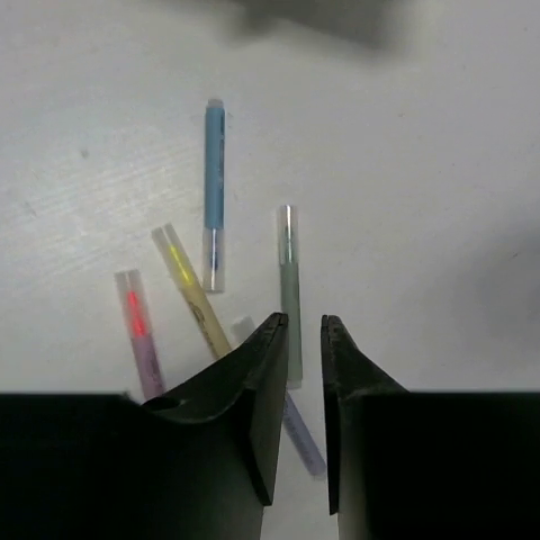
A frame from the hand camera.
Q: Pulling the yellow pen at <167, 241> to centre it in the picture: is the trailing edge its right or left side?
A: left
Q: Of the gripper's left or right sides in the wrist camera view, which one lacks the blue pen at <214, 109>?
A: right
Q: Reading the picture as a north-up map, is the blue pen at <214, 109> further north than the purple pen at <129, 286>?
A: yes
Q: To help someone find the blue pen at <214, 109>, should I tell them to look right of the purple pen at <129, 286> in the image?
A: yes
